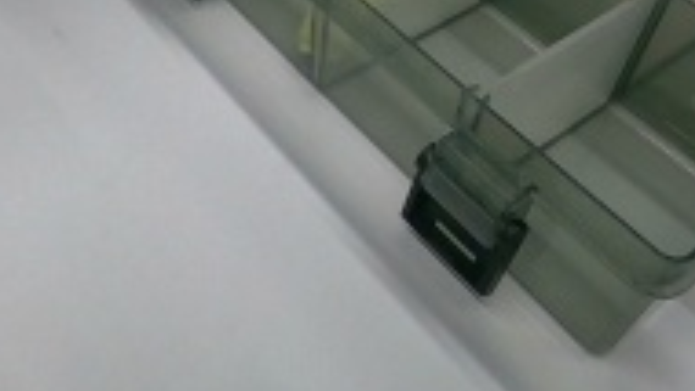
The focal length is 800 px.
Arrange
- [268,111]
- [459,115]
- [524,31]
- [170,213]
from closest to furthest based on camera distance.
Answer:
1. [459,115]
2. [170,213]
3. [268,111]
4. [524,31]

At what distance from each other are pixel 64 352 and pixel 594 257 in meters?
0.108

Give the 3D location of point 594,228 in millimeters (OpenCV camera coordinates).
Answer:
(45, 6, 148)

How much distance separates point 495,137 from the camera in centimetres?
15.6

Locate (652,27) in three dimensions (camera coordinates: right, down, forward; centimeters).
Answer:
(7.3, -4.1, 19.5)

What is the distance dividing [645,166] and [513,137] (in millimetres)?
70

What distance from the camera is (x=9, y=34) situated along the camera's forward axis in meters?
0.215

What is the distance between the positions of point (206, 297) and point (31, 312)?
0.124ft

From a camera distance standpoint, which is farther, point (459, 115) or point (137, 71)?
point (137, 71)

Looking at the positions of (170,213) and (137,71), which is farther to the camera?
(137,71)

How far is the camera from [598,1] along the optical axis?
204 millimetres

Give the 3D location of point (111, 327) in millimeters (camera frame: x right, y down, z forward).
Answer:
(-51, 28, 168)

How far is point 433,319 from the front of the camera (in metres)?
0.177

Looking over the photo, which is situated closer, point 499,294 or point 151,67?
point 499,294

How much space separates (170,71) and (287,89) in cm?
3.2

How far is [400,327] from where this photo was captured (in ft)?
0.575

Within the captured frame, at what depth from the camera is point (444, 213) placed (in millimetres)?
175

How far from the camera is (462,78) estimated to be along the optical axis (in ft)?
0.726

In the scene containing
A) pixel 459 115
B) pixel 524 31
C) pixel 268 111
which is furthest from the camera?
pixel 524 31

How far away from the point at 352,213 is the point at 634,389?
7.2 centimetres

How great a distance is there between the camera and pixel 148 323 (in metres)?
0.169

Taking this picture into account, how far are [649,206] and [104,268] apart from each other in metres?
0.131

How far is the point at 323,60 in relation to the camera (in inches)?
7.87
